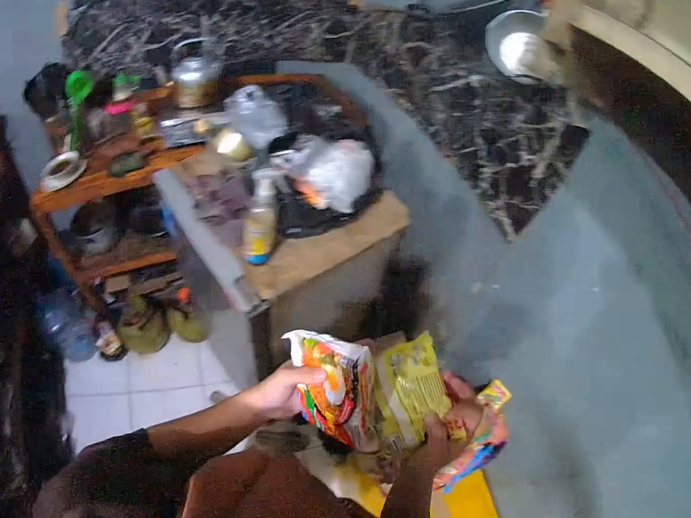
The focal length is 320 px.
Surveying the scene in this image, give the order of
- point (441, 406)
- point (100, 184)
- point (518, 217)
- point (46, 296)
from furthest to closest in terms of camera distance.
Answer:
point (46, 296), point (100, 184), point (518, 217), point (441, 406)

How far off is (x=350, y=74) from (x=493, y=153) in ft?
3.251

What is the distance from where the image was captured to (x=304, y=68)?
145.9 centimetres

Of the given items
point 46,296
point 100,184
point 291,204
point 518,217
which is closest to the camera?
point 291,204

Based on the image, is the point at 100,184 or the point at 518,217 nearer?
the point at 518,217

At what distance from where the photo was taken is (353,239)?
25.00 inches

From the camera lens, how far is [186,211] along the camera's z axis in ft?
1.980

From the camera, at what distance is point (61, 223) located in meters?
1.023

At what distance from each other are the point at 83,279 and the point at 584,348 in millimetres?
2037

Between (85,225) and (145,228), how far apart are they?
332 mm

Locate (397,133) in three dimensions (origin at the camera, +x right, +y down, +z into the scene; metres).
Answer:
(0.214, -0.515, 1.214)

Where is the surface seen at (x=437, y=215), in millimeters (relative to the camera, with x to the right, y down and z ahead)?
(313, -150, 1043)

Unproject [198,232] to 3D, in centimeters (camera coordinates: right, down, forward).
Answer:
(-29.3, -5.5, 58.7)

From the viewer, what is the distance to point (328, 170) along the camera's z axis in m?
0.559

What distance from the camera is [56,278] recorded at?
43.78 inches

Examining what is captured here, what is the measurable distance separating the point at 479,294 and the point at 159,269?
4.280 ft

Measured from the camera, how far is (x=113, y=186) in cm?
94.4

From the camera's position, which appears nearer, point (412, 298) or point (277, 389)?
point (277, 389)

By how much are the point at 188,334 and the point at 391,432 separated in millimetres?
1401

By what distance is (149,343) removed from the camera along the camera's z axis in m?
1.325

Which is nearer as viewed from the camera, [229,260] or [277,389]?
[277,389]

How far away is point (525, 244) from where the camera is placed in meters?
0.715

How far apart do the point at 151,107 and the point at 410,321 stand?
1.376 meters
